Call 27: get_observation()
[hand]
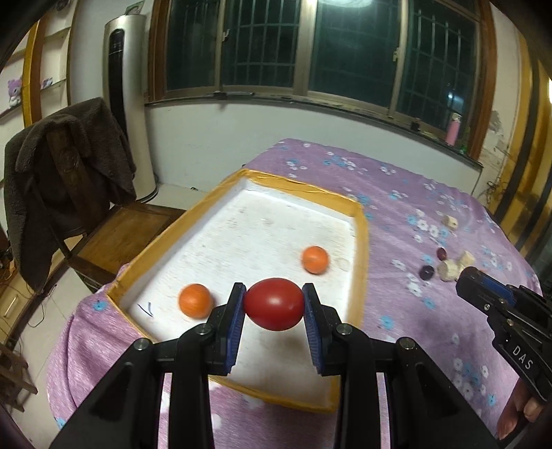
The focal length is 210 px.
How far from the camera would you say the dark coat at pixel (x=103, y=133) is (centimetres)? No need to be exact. approximately 56cm
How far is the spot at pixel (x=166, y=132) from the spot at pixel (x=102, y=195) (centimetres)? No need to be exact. approximately 111cm
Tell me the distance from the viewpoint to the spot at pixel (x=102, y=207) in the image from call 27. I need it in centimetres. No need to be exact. approximately 68cm
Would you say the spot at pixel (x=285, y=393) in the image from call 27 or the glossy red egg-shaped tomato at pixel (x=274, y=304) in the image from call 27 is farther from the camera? the spot at pixel (x=285, y=393) in the image from call 27
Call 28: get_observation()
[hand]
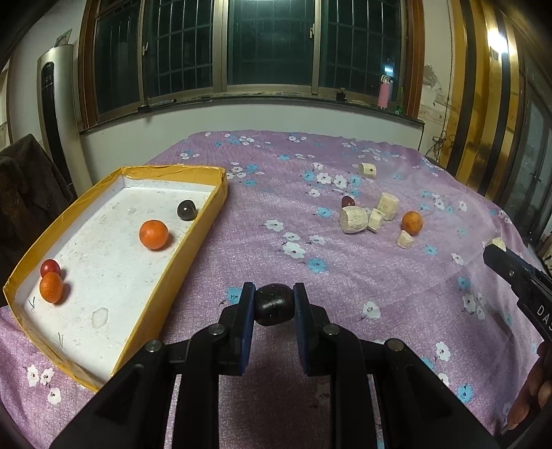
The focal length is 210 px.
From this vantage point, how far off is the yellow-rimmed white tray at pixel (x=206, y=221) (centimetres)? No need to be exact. approximately 22cm
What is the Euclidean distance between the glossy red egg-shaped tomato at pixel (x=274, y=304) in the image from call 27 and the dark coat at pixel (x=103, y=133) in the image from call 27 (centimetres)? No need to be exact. approximately 92cm
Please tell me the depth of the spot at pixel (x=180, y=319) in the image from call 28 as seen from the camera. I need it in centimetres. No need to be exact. approximately 15cm
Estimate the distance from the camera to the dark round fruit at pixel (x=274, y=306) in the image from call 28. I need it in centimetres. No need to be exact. approximately 10cm
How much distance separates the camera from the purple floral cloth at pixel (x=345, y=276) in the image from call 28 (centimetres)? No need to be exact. approximately 19cm
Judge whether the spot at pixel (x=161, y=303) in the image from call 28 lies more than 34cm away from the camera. no
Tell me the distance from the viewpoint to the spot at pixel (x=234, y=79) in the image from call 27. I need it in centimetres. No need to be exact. approximately 131cm
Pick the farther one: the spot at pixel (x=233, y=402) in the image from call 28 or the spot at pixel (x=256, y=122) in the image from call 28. the spot at pixel (x=256, y=122) in the image from call 28
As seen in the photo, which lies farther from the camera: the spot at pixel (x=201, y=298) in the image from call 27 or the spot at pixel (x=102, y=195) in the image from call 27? the spot at pixel (x=102, y=195) in the image from call 27
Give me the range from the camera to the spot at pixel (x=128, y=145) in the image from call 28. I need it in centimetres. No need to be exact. approximately 124cm
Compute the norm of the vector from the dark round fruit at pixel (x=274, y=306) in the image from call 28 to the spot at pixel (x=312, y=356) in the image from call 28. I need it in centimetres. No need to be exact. approximately 4cm
